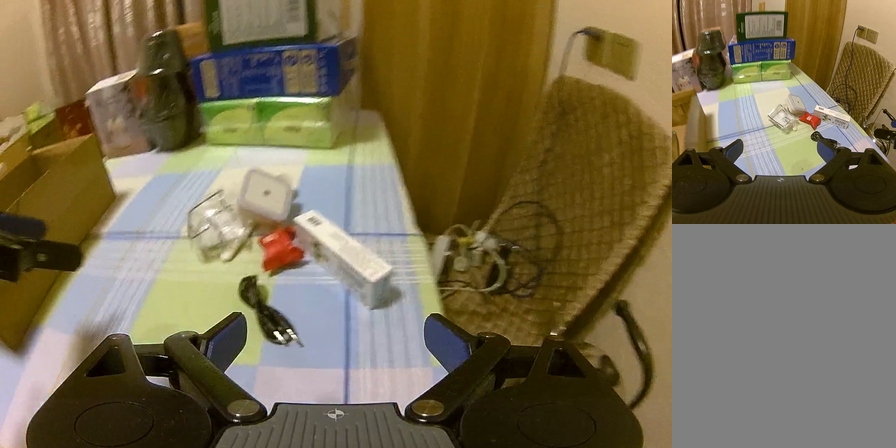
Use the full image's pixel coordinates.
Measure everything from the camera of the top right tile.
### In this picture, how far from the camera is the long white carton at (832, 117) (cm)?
39.3 cm.

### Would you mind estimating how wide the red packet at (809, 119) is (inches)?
1.3 in.

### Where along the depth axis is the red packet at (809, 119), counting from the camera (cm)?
39.4 cm.

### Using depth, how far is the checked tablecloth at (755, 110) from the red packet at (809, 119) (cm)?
18.9 cm.

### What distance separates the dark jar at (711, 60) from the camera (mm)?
433 mm.

